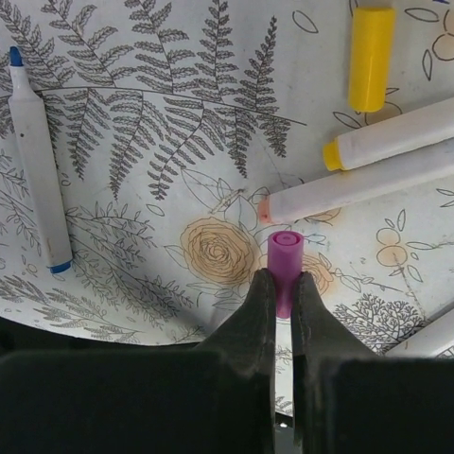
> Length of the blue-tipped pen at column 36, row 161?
0.110 meters.
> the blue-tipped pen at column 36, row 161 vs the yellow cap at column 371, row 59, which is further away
The blue-tipped pen.
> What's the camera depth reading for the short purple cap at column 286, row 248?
0.134 meters.
